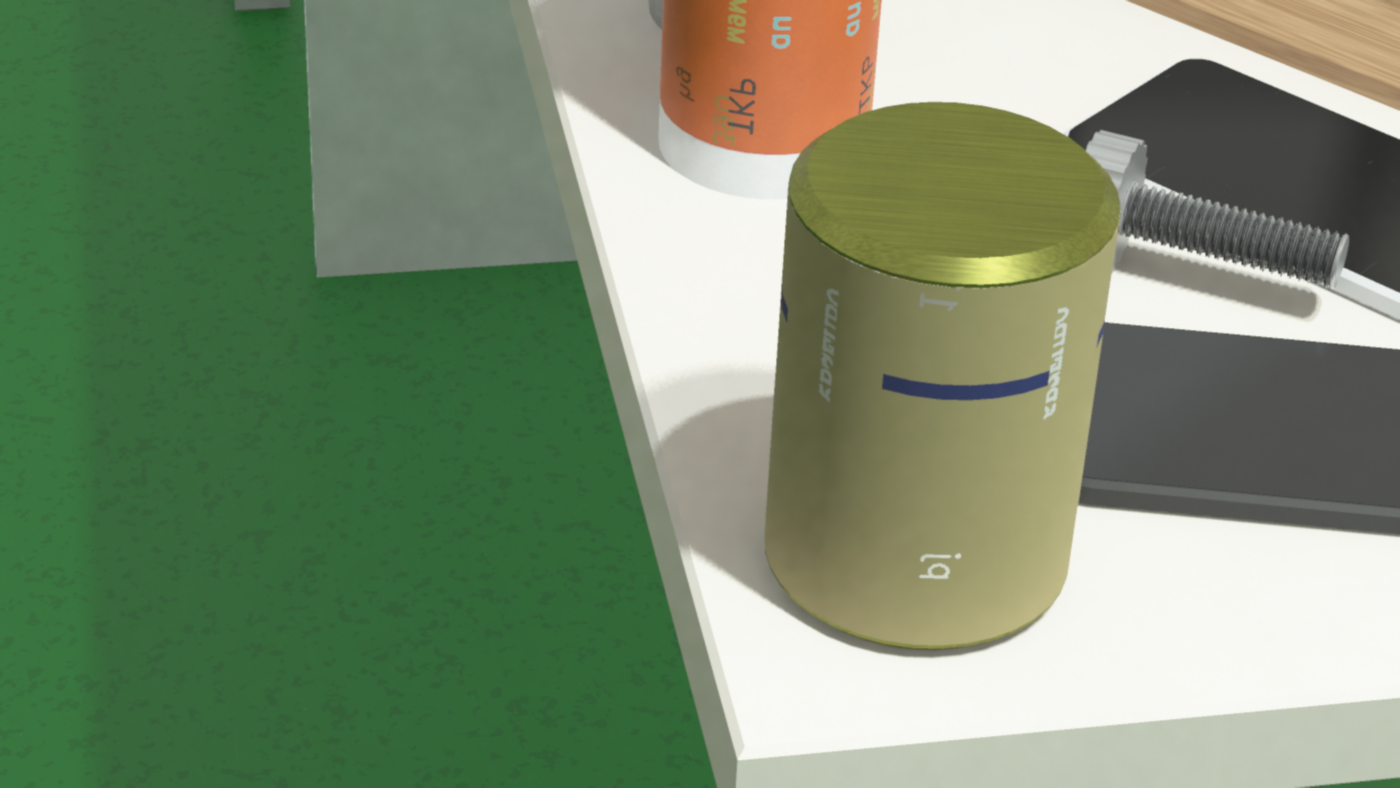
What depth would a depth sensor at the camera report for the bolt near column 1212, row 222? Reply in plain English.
The range from the camera to the bolt near column 1212, row 222 is 80.7 centimetres.
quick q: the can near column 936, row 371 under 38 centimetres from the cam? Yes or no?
no
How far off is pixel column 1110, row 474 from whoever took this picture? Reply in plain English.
Pixel column 1110, row 474 is at a depth of 73.9 centimetres.
